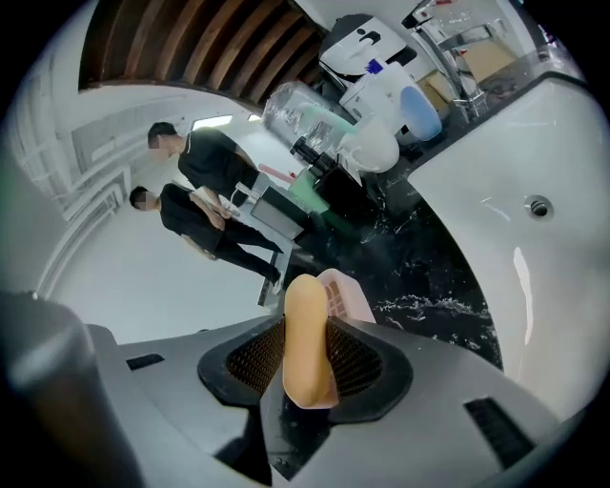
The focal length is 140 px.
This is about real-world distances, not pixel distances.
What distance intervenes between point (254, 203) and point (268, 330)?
0.956ft

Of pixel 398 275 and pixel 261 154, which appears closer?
pixel 398 275

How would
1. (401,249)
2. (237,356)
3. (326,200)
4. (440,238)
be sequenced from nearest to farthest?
1. (237,356)
2. (440,238)
3. (401,249)
4. (326,200)

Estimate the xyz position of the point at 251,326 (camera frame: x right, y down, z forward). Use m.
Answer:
(-0.035, 0.051, 0.081)

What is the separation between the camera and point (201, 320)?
1.623 metres

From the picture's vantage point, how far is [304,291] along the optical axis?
0.353 feet

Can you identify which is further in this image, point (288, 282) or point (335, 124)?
point (288, 282)

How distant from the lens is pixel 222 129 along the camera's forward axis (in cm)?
232.0

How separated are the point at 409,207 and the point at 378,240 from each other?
5.3 cm

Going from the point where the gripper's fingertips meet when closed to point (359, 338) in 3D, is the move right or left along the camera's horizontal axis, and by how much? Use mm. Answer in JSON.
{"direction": "right", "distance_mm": 36}

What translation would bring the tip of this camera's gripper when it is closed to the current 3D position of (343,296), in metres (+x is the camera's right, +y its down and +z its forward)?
(0.039, -0.008, 0.014)

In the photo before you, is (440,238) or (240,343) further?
(440,238)

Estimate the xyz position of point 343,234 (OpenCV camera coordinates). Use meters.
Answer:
(0.056, -0.017, 0.218)

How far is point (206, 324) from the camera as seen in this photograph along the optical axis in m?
1.638

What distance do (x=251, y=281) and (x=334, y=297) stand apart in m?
2.310

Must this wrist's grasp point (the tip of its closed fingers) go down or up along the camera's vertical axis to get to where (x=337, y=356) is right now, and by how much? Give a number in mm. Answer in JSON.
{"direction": "down", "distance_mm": 28}

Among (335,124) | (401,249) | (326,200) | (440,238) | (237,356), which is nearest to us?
(237,356)

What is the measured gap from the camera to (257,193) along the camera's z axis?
1.012 ft

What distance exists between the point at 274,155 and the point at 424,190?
399.6 cm

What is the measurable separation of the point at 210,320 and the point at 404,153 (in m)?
2.470

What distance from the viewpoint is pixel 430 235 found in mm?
108

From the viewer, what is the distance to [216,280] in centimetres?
193.4

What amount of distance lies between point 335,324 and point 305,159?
0.808 feet

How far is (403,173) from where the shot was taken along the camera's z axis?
0.172 meters

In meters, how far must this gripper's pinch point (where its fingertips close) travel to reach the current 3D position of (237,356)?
0.057

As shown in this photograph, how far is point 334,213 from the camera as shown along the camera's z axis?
274 millimetres

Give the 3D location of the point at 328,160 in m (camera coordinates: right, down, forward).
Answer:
(0.036, -0.143, 0.219)
